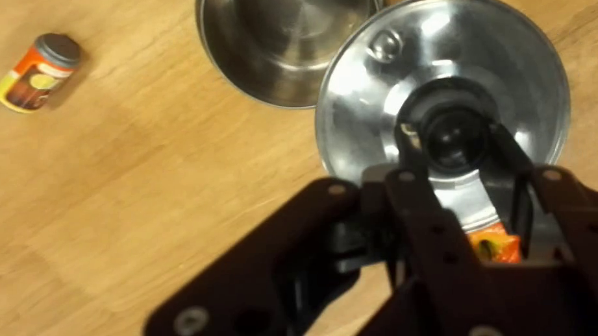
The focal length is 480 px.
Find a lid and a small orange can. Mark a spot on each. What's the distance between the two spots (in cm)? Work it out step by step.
Lid: at (506, 47), depth: about 17.3 cm
Small orange can: at (39, 74), depth: about 31.2 cm
Difference in the image plane: about 26.6 cm
Depth difference = 31.2 - 17.3 = 13.9 cm
Distance = sqrt(difference in the image plane^2 + depth difference^2) = sqrt(26.6^2 + 13.9^2) = 30.0 cm
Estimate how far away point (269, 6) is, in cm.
32.2
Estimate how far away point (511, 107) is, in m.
0.178
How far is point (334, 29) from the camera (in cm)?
32.5
